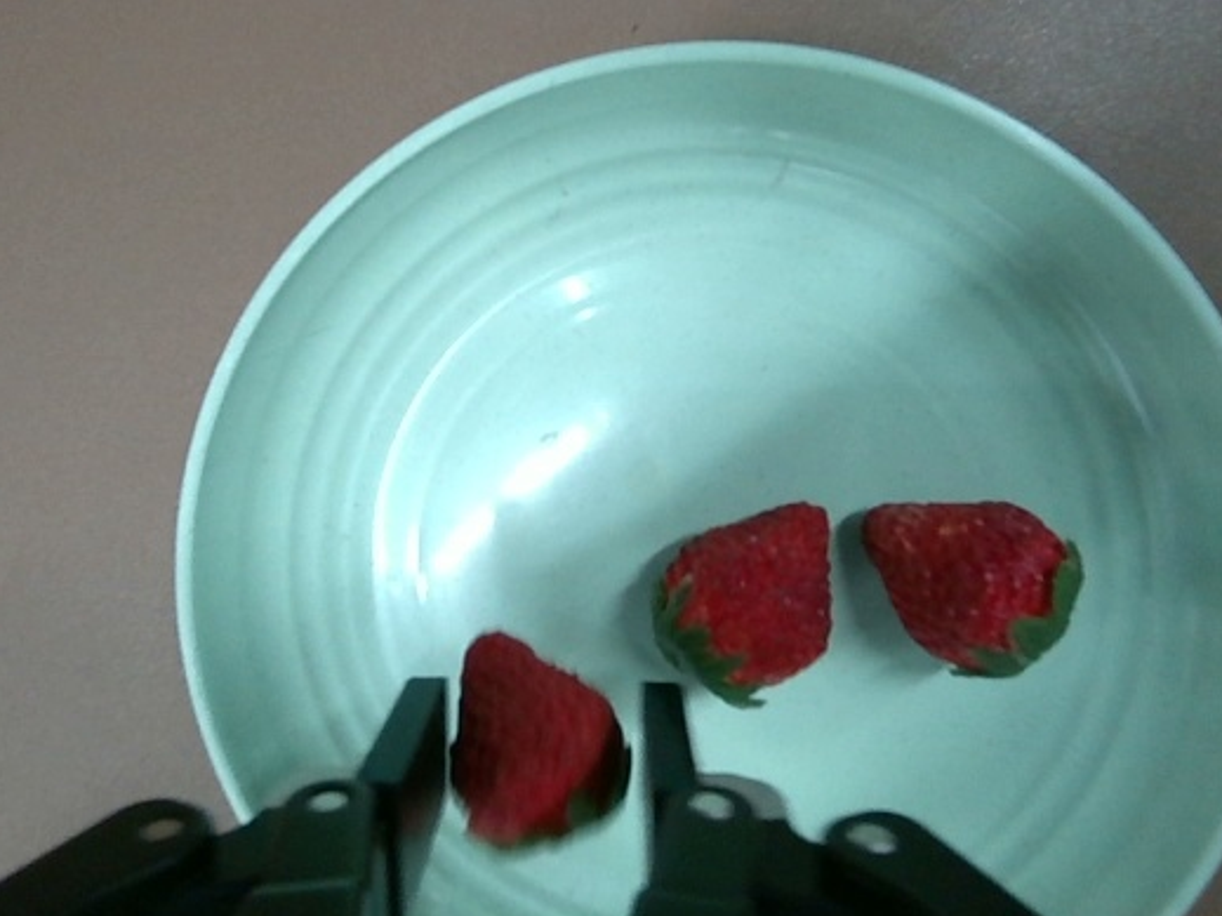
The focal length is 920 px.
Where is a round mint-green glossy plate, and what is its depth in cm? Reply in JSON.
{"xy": [667, 293], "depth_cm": 17.9}
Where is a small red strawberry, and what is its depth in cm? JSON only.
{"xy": [980, 582], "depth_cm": 15.5}
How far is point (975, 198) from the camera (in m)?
0.160
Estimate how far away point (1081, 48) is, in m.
0.171
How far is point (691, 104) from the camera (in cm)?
16.0
